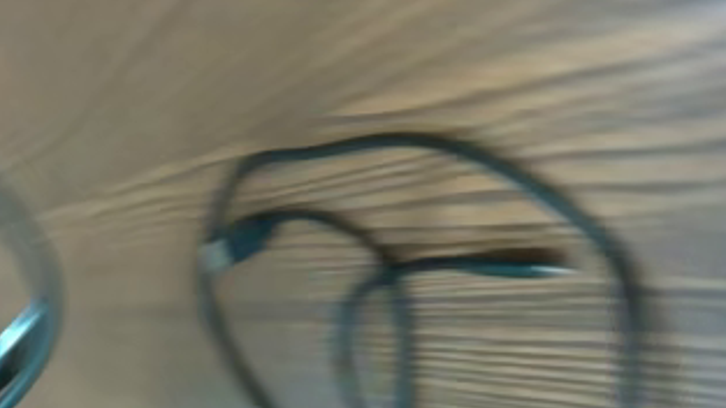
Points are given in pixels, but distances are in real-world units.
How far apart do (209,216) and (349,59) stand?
0.422 ft

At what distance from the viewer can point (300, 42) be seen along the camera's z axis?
284 mm

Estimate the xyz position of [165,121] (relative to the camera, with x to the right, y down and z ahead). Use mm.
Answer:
(-98, -40, 366)

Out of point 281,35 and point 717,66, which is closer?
point 717,66

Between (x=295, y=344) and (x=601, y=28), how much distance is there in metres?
0.195

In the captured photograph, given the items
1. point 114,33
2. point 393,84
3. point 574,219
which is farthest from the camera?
point 114,33

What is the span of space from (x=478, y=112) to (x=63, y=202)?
0.340 meters

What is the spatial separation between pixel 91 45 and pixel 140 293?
0.473 feet

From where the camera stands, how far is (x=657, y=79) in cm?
19.5

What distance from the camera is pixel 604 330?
22.4 cm

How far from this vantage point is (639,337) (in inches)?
8.52

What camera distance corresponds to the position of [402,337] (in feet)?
0.935

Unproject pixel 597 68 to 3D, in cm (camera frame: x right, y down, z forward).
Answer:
(6.1, -3.6, 20.6)

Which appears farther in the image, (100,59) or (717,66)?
(100,59)

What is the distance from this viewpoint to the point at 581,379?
0.234m

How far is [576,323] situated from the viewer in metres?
0.229

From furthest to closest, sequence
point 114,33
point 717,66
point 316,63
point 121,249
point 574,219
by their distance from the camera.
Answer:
point 121,249 > point 114,33 > point 316,63 > point 574,219 > point 717,66

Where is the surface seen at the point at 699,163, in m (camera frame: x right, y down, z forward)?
(0.082, -0.010, 0.193)

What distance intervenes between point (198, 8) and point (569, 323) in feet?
0.663

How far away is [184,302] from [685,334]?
0.872 ft

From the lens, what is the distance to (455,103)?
24.0 centimetres

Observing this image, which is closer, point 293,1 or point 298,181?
point 293,1

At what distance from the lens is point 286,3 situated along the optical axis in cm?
28.3
